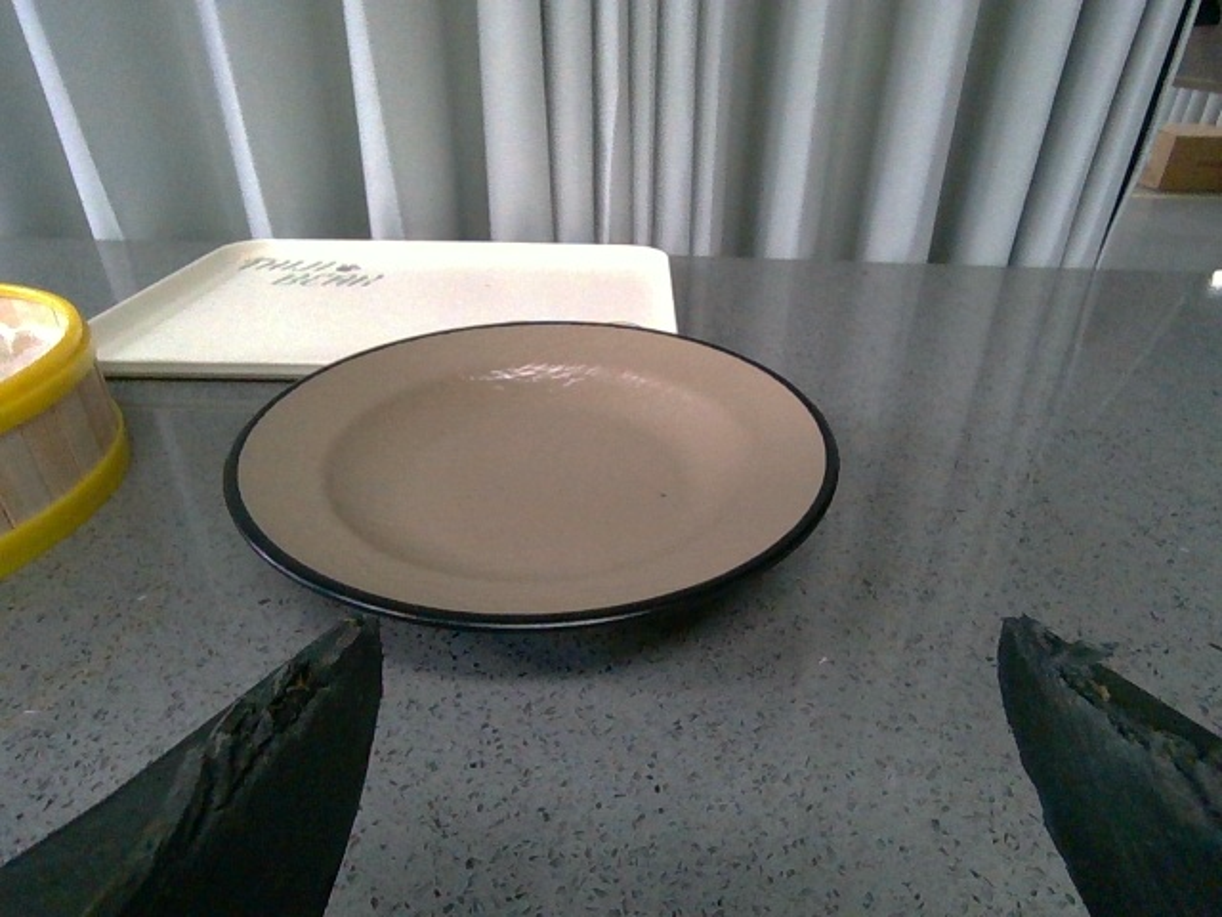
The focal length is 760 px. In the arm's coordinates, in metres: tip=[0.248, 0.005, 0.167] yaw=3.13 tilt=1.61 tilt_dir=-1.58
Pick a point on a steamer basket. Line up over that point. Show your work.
Steamer basket: pixel (65, 453)
Spot straight below the gripper: below the image
Offset right in the image ≈ -0.234 m
Offset up in the image ≈ 0.196 m
Image right, in the arm's axes = (cos(yaw), sin(yaw)) = (cos(3.13), sin(3.13)) = (-1.000, 0.012)
Image up, in the arm's axes = (-sin(yaw), cos(yaw)) = (-0.012, -1.000)
Move = offset right · image right + offset up · image up = -0.234 · (-1.000, 0.012) + 0.196 · (-0.012, -1.000) = (0.232, -0.199) m
New position = tip + move = (0.248, 0.005) + (0.232, -0.199) = (0.480, -0.194) m
Length of the move = √(0.232² + (-0.199)²) = 0.306 m
Lined up before moving (within 0.02 m)? 0.306 ≥ 0.02, so no
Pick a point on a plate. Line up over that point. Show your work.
Plate: pixel (541, 472)
Spot straight below the gripper: below the image
Offset right in the image ≈ -0.040 m
Offset up in the image ≈ 0.207 m
Image right, in the arm's axes = (cos(yaw), sin(yaw)) = (cos(3.13), sin(3.13)) = (-1.000, 0.012)
Image up, in the arm's axes = (-sin(yaw), cos(yaw)) = (-0.012, -1.000)
Move = offset right · image right + offset up · image up = -0.040 · (-1.000, 0.012) + 0.207 · (-0.012, -1.000) = (0.038, -0.207) m
New position = tip + move = (0.248, 0.005) + (0.038, -0.207) = (0.286, -0.202) m
Length of the move = √(0.038² + (-0.207)²) = 0.210 m
Lined up before moving (within 0.02 m)? 0.210 ≥ 0.02, so no
